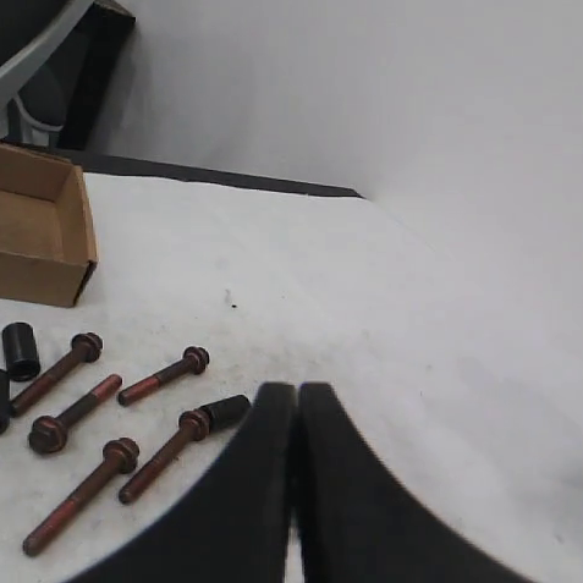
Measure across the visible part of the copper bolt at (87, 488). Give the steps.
Physical span ≈ 7.3 cm
Opposite edges: (24, 552), (134, 442)
Span in the image = √((134 - 24)² + (552 - 442)²) = 156 px
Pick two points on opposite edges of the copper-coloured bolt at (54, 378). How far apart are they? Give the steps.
Physical span ≈ 7.1 cm
Opposite edges: (16, 416), (97, 336)
Span in the image = √((97 - 16)² + (416 - 336)²) = 114 px
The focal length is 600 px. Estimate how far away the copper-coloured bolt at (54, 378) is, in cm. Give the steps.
Depth = focal length · physical span / span in the image = 600 · 7.1 / 114 = 37.4 cm
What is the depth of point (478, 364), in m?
0.653
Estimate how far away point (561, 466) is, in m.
0.550
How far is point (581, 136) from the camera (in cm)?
76.7
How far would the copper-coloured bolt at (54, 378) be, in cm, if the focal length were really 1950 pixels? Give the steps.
Depth = focal length · physical span / span in the image = 1950 · 7.1 / 114 = 121.4 cm
